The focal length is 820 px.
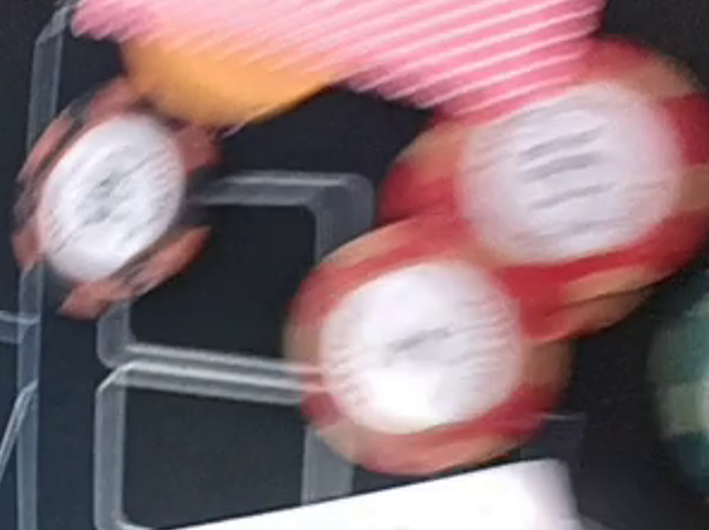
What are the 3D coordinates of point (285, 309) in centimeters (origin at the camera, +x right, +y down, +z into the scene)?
(-1.2, 0.8, 14.1)

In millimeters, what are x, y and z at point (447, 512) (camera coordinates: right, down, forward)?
(16, 41, 132)

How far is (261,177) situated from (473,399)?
5.3 cm

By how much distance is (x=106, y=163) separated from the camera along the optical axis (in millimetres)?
145

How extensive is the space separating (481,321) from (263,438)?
0.045 m

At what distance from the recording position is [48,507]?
0.155 meters

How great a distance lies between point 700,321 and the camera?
0.390ft

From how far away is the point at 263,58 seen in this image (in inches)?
5.46

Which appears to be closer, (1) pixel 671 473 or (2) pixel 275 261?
(1) pixel 671 473

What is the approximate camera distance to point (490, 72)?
0.125 metres

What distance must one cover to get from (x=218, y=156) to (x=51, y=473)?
7.3cm

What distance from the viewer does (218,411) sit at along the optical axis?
14.4cm

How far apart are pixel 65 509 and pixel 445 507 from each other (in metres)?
0.078

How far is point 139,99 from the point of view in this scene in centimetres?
14.3

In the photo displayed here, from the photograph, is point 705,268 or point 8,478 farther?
point 8,478

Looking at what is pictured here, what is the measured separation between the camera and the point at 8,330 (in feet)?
0.519

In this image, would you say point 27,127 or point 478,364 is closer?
point 478,364

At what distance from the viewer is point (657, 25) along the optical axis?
0.407 ft

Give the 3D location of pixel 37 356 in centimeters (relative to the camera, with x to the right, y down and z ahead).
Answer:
(-6.4, 1.8, 15.6)

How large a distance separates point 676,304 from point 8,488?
0.445 ft
